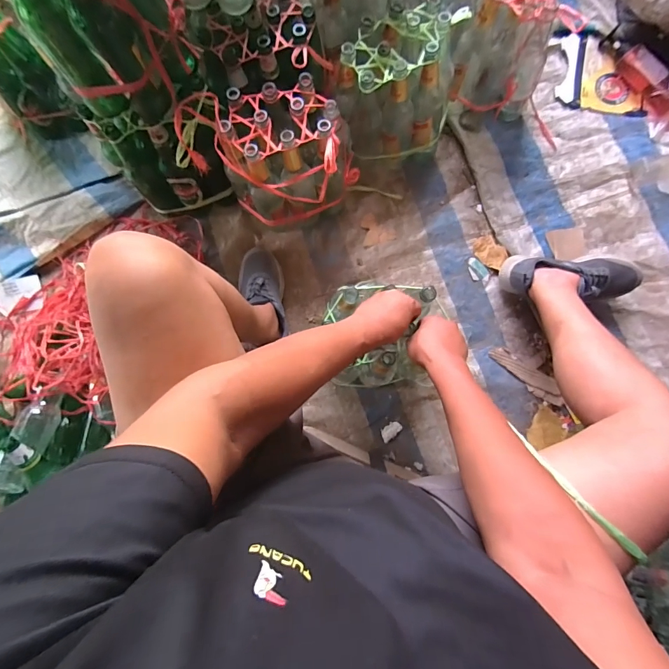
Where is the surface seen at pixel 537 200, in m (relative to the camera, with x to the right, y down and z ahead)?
(0.490, -0.325, 0.876)

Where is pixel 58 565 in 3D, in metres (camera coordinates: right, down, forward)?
(-0.120, 0.101, 0.158)

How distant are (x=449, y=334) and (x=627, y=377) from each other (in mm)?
249

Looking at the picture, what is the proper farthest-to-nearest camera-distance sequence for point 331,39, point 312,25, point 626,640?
point 331,39 > point 312,25 > point 626,640

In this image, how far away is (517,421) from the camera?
0.840 metres

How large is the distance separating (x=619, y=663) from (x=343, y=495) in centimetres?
20.0

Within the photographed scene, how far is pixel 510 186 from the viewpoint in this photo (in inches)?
34.72

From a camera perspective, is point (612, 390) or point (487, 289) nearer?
point (612, 390)

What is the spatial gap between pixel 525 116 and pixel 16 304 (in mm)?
1312

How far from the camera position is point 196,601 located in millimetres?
157

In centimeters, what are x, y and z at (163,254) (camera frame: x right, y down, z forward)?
(-16.7, -7.8, 35.3)

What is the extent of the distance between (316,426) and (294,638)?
0.684 meters

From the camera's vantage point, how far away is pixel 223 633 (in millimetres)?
150

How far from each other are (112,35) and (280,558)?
2.272 ft

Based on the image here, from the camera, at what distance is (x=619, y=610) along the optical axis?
0.841ft

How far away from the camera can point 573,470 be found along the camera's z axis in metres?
0.450

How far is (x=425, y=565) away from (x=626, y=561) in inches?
11.90

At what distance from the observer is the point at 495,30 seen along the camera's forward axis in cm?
71.2

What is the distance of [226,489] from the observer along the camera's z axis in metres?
0.348

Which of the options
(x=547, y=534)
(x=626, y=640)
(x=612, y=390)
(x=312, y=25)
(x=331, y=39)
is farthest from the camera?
(x=331, y=39)

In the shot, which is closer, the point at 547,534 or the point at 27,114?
the point at 547,534

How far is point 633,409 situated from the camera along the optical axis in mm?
476

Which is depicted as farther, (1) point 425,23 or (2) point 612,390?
(1) point 425,23
